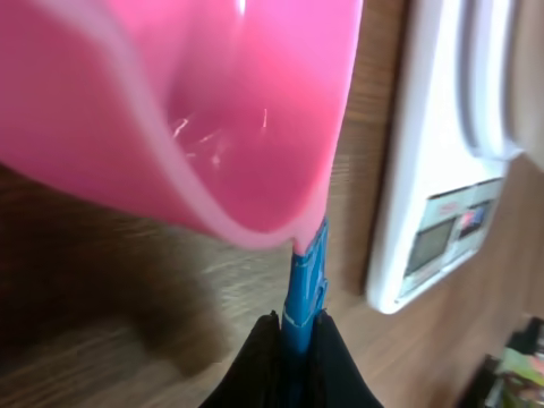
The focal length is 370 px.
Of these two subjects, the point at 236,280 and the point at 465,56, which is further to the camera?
the point at 465,56

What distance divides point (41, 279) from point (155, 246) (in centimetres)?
2.5

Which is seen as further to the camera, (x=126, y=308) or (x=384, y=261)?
(x=384, y=261)

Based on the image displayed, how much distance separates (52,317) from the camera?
0.080m

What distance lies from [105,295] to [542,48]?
0.522 feet

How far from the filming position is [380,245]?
165mm

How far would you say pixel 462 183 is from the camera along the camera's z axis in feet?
0.609

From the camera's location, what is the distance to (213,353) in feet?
0.383

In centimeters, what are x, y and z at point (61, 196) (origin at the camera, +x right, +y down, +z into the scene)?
(-4.2, -0.1, 7.6)

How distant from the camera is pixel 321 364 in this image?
6.8cm

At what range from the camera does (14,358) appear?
0.076 m

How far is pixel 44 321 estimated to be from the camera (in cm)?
7.9

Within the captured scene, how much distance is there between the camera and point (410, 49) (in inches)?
5.73

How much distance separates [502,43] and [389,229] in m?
0.085

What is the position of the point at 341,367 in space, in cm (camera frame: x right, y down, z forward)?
(1.3, 3.0, 6.5)

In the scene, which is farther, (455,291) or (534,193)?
(534,193)
